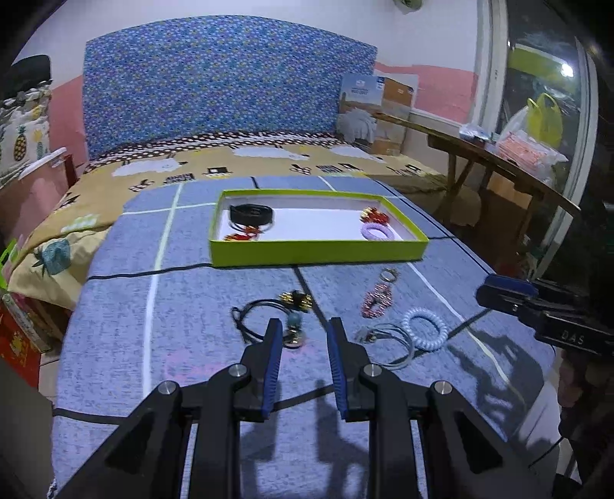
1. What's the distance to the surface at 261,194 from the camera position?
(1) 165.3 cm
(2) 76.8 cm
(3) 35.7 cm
(3) 35.7 cm
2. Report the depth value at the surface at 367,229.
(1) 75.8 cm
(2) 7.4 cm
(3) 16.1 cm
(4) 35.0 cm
(4) 35.0 cm
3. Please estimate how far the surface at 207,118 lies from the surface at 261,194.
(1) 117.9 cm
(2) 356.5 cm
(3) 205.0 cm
(1) 117.9 cm
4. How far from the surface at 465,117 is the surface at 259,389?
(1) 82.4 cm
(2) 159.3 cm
(2) 159.3 cm
